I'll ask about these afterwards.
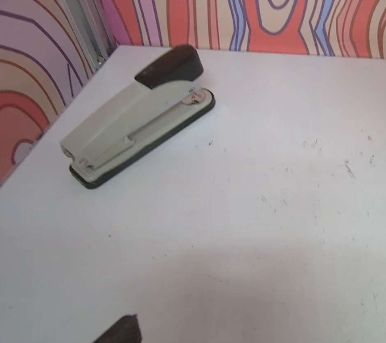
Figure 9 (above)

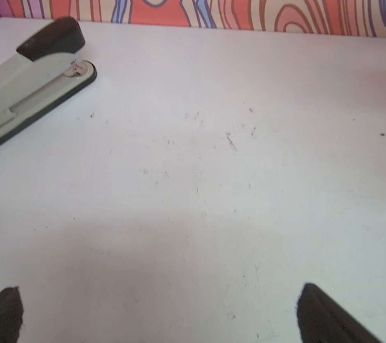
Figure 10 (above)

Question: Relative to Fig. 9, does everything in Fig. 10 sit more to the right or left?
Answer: left

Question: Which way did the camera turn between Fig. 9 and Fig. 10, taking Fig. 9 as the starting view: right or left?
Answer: right

